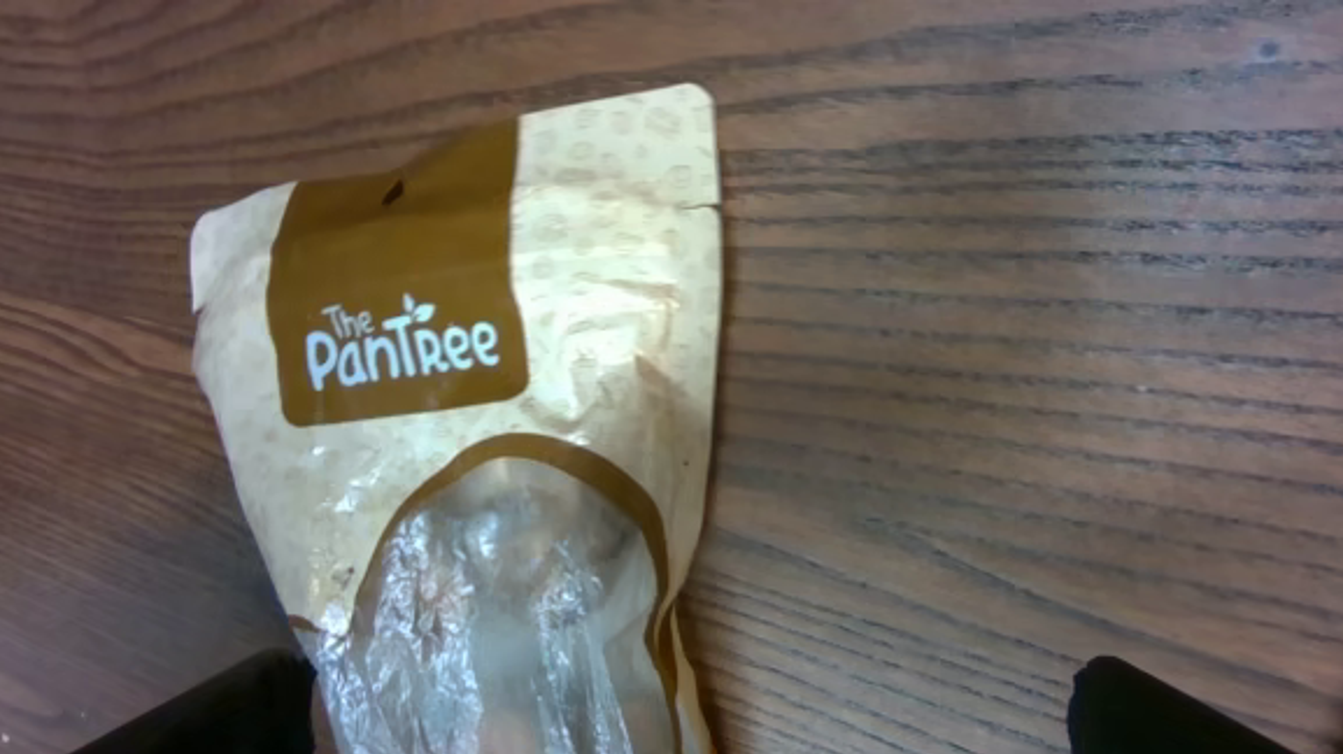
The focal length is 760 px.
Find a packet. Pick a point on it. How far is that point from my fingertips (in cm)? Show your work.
Where the fingertips would meet: pixel (708, 692), depth ≈ 9.5 cm
Packet: pixel (462, 303), depth ≈ 16.0 cm
Ahead = object depth - fingertip depth = 16.0 - 9.5 = 6.5 cm
Right of the fingertips ≈ -5.3 cm
Down from the fingertips ≈ -5.9 cm
Straight-line distance = √(ahead² + right² + down²) = √(6.5² + (-5.3)² + (-5.9)²) = 10.3 cm
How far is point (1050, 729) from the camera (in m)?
0.161
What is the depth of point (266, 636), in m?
0.244
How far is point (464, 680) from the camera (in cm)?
15.9
